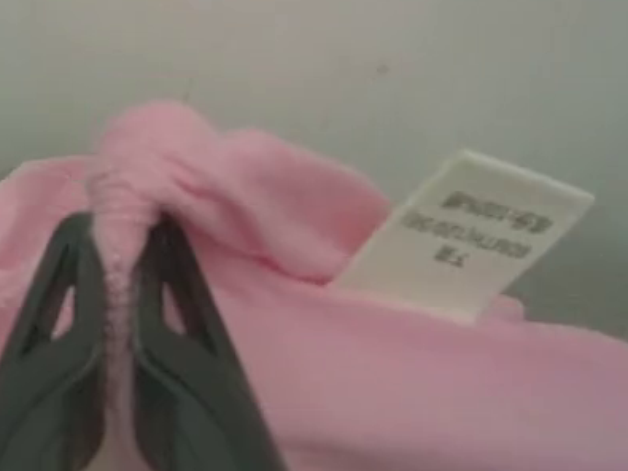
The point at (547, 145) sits 62 centimeters from the camera.
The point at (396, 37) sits 51 centimeters from the camera.
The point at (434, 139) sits 58 centimeters from the camera.
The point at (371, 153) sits 58 centimeters from the camera.
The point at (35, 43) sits 44 centimeters from the camera.
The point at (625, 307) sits 53 centimeters from the camera.
